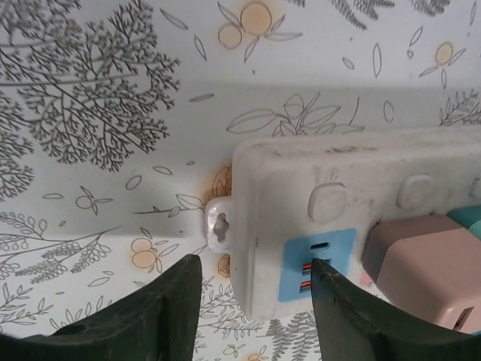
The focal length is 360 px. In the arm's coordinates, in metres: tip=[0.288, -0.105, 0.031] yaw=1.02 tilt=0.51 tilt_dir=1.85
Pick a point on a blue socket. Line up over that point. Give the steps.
Blue socket: pixel (335, 247)
Going straight down, the gripper lands at: (255, 263)
Error right in the image ≈ 0.034 m
Error up in the image ≈ 0.004 m
Image right, in the arm's axes = (cos(yaw), sin(yaw)) = (cos(1.02), sin(1.02)) = (0.523, 0.852)
Image up, in the arm's axes = (-sin(yaw), cos(yaw)) = (-0.852, 0.523)
Move = error right × image right + error up × image up = 0.034 × (0.523, 0.852) + 0.004 × (-0.852, 0.523) = (0.014, 0.031) m
Goal = tip + move = (0.288, -0.105) + (0.014, 0.031) = (0.302, -0.074) m
Length of the move = √(0.014² + 0.031²) = 0.034 m
Already lined up (within 0.02 m)? 0.034 ≥ 0.02, so no
